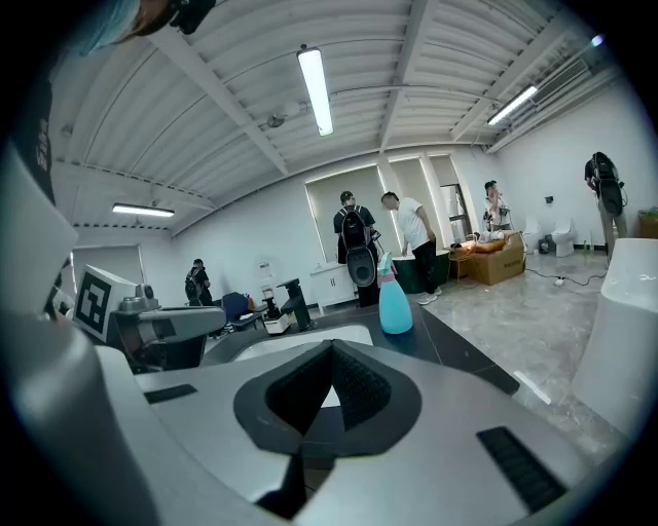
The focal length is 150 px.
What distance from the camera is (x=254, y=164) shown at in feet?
7.823

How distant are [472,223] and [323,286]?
3.611 metres

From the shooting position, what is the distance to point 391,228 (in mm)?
3059

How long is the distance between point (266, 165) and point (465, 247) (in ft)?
12.569

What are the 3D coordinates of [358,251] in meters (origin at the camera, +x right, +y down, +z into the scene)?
(0.337, -0.140, 1.872)

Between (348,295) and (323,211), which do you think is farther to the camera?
(323,211)

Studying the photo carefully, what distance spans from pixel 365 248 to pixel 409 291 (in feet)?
4.184

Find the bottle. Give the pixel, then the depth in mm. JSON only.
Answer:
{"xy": [393, 303], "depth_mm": 367}

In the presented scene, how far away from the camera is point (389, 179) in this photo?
9.395 ft

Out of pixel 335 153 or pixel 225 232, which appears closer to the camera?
pixel 335 153

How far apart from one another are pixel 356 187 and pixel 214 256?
357.9cm

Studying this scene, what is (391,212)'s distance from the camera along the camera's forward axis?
3024mm

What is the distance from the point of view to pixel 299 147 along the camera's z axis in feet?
7.729

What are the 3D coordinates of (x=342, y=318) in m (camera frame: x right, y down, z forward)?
(0.045, 0.211, 0.559)

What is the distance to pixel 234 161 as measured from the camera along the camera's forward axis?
210.4 centimetres

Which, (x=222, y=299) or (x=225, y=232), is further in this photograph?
(x=225, y=232)

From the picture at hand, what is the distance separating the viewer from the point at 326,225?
3125mm

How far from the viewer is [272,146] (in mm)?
2112
